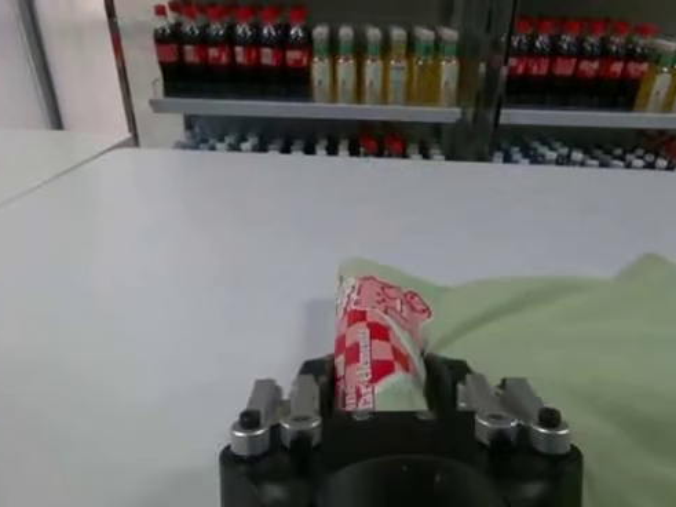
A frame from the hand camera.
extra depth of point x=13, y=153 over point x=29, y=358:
29.5 centimeters
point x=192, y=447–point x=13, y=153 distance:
49.8 centimeters
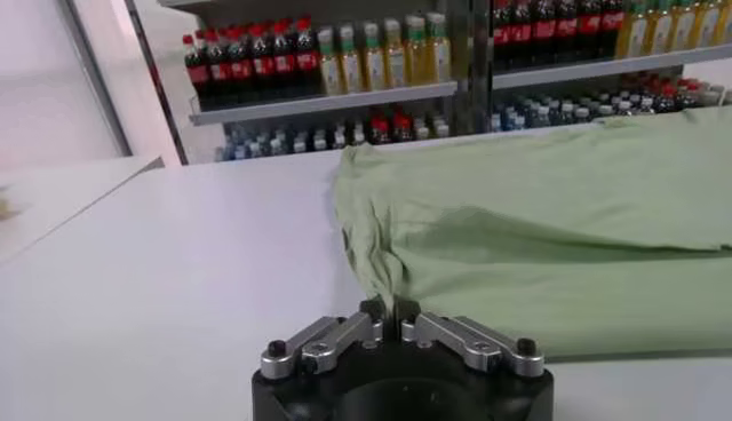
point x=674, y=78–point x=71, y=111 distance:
222.7 centimeters
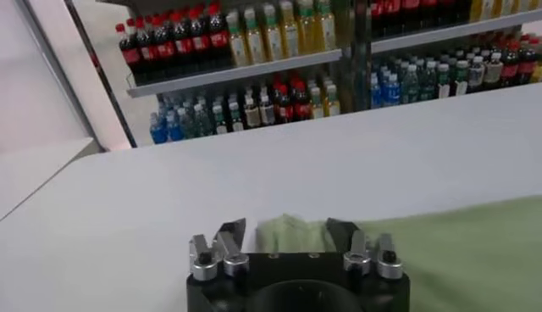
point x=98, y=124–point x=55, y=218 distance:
167.6 centimeters
